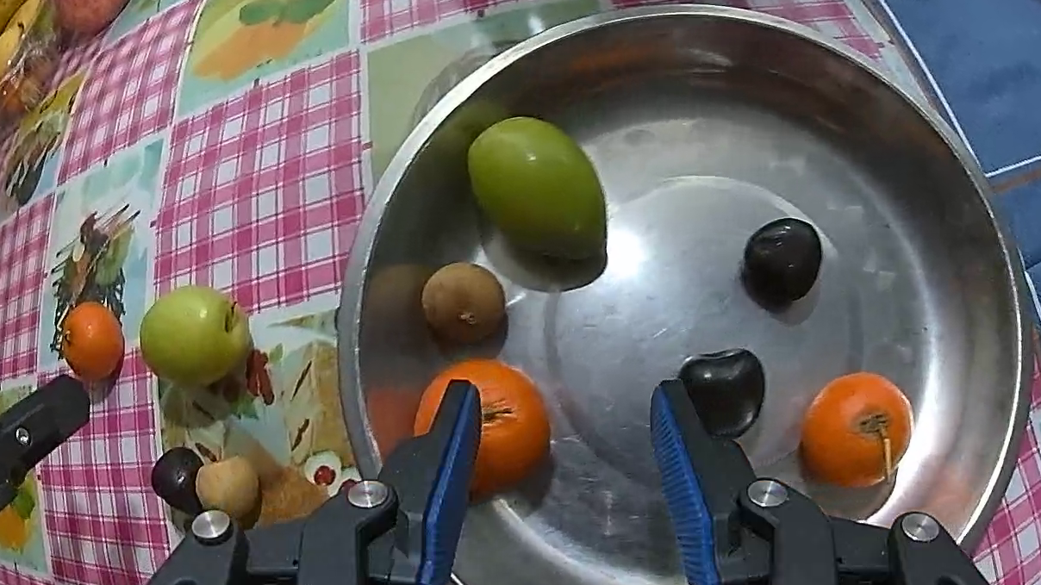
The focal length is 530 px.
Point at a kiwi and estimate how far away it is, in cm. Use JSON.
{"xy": [460, 299], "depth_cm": 16.3}
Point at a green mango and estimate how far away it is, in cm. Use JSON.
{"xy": [537, 186], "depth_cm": 16.3}
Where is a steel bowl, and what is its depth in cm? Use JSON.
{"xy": [714, 124], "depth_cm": 19.9}
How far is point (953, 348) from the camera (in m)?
0.15
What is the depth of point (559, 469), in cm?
16.4
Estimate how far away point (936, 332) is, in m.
0.16
